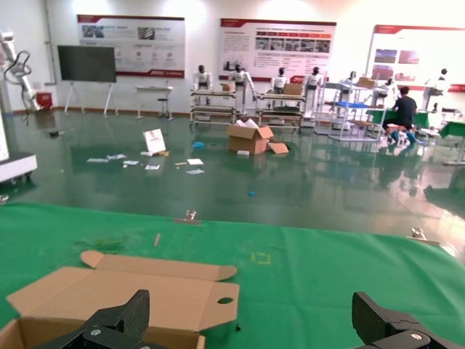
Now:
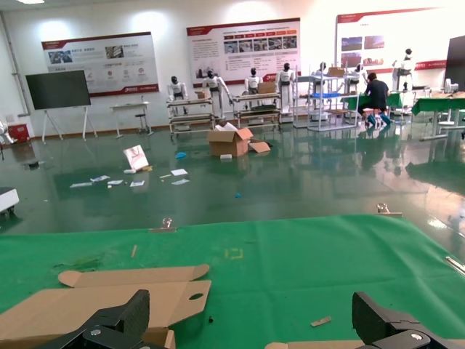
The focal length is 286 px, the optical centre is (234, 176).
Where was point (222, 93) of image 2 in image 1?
[247, 88]
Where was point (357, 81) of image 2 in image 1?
[385, 95]
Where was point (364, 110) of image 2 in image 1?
[388, 126]
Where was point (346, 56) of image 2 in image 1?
[378, 68]
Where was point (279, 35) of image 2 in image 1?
[312, 38]
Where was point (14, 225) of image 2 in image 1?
[30, 191]
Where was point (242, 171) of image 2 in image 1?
[257, 170]
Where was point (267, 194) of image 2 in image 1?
[280, 196]
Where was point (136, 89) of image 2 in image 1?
[162, 73]
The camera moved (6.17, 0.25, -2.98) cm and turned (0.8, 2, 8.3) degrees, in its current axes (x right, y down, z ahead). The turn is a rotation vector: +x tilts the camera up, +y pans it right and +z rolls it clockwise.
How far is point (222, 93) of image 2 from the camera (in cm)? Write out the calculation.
In image 1: (247, 88)
Lens distortion: small
With the camera's turn undone = (247, 88) rotated by (-0.8, -2, -8.3) degrees = (225, 92)
Disparity in x = 225 - 222 = 3 px, too small to triangulate
Estimated depth: about 688.4 cm
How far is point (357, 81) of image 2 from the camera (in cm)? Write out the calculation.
In image 1: (385, 95)
Lens distortion: small
With the camera's turn undone = (385, 95) rotated by (-0.8, -2, -8.3) degrees = (359, 81)
Disparity in x = 359 - 357 = 2 px, too small to triangulate
Estimated depth: about 628.4 cm
